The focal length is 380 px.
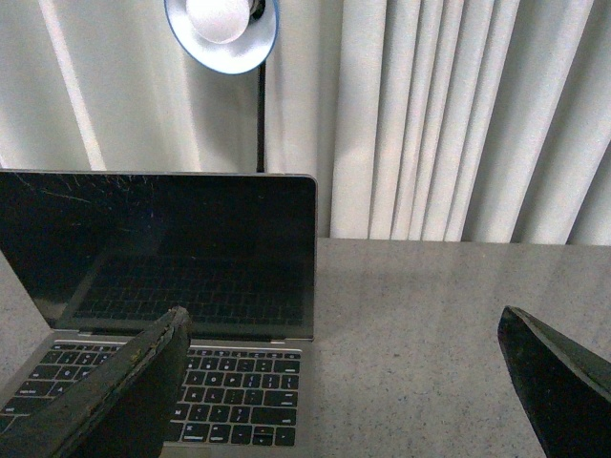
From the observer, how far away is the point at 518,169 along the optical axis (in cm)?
55.7

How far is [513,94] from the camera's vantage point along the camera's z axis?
0.52 meters

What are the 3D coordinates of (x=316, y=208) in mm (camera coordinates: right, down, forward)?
(9, -21, 321)

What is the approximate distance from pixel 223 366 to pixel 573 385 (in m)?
0.37

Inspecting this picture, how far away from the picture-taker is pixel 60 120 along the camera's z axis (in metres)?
0.58

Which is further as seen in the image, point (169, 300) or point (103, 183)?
point (169, 300)

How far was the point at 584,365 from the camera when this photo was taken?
0.245 feet

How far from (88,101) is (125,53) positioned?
83 millimetres

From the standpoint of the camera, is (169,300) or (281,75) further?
(281,75)

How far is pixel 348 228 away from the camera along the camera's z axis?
0.63m

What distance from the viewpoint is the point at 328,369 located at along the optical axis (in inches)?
15.82

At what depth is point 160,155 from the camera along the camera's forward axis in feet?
2.04

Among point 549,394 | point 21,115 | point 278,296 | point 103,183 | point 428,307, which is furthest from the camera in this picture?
point 21,115

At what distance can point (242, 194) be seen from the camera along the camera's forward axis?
12.21 inches

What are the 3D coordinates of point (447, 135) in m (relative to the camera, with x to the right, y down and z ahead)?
(0.196, -0.138, 0.526)

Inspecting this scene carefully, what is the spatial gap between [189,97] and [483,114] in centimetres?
39.8

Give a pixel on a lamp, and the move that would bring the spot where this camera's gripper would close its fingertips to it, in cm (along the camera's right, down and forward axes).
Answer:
[221, 29], offset (-8.7, -21.7, 25.7)

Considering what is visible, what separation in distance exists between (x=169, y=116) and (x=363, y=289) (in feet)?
1.28
